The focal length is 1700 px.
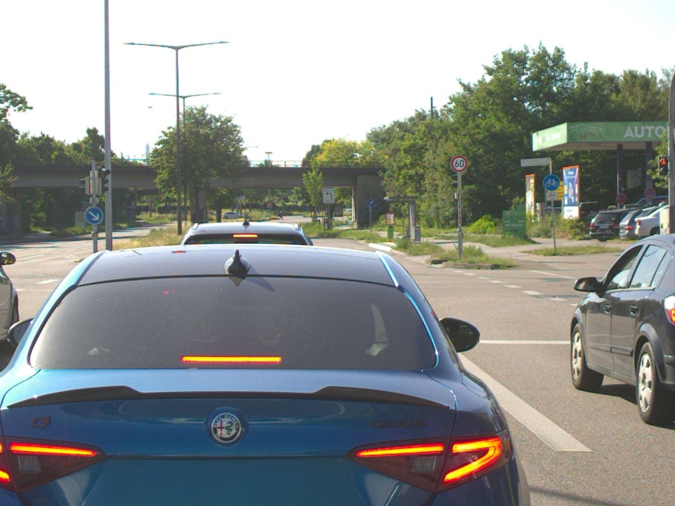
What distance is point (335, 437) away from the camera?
459 cm

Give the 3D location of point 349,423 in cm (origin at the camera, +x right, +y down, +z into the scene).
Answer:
(3, 45, 453)

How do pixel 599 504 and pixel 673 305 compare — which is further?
pixel 673 305

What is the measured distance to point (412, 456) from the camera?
462cm

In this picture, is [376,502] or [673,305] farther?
[673,305]

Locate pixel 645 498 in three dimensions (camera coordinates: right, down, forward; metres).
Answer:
(1.71, 1.35, 9.48)

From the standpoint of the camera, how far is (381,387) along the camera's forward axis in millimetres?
4889

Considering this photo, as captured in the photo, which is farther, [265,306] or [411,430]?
[265,306]

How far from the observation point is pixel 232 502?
4.58 metres

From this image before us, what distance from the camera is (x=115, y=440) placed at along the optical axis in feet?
14.9

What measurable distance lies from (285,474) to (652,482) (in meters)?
5.92

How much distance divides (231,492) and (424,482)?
1.75ft

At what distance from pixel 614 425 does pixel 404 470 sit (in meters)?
8.48

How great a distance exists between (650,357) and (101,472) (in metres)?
8.60

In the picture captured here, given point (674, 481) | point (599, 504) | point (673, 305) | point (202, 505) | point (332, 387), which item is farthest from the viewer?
point (673, 305)

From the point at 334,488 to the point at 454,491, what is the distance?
327mm

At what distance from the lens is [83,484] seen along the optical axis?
471 cm

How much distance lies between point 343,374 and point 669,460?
21.9ft

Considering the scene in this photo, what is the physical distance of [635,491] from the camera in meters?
9.83

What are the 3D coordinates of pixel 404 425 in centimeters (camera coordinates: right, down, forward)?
(18, 46, 461)

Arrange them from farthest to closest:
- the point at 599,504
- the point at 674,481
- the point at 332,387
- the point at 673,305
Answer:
the point at 673,305
the point at 674,481
the point at 599,504
the point at 332,387

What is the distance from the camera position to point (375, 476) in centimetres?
454

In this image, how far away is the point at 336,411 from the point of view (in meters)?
4.55
